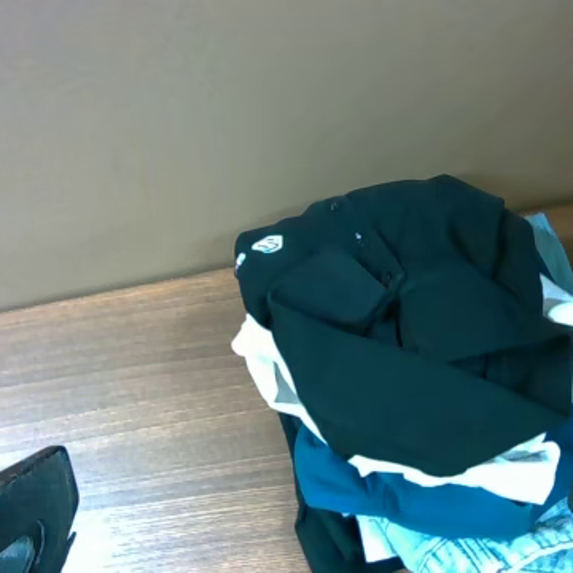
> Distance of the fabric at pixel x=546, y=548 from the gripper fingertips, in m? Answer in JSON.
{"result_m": 0.295}
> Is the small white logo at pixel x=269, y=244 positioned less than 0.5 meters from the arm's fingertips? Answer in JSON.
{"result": true}
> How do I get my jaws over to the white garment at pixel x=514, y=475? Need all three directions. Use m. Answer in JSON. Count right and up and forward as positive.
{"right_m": 0.104, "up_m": -0.152, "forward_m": 0.154}
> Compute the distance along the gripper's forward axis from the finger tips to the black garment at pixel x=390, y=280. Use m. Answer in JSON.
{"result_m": 0.238}
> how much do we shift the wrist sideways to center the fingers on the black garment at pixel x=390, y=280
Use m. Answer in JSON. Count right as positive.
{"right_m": 0.035}
